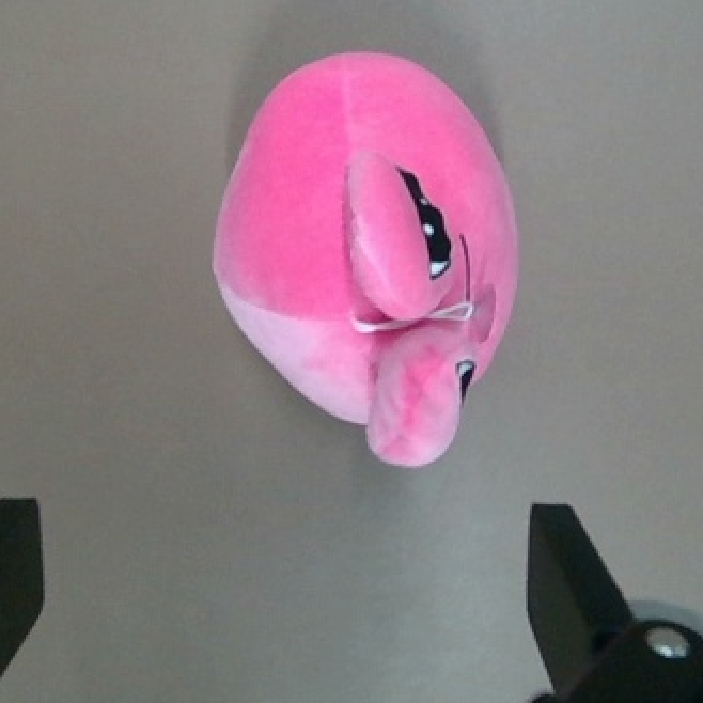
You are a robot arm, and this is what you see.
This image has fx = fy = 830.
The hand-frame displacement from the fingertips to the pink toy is 2 centimeters right, 5 centimeters up and 15 centimeters forward.
